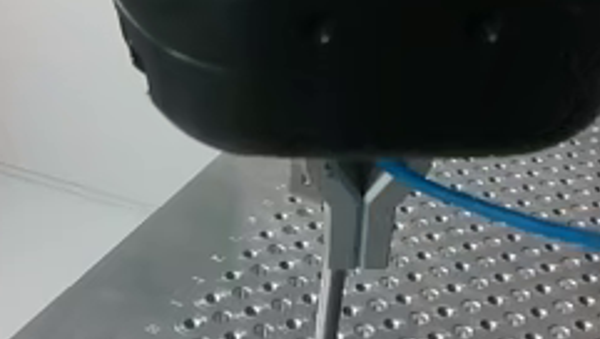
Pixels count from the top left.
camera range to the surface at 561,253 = 40 cm
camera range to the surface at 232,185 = 44 cm
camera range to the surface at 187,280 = 36 cm
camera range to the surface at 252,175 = 45 cm
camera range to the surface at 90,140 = 156 cm
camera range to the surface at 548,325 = 35 cm
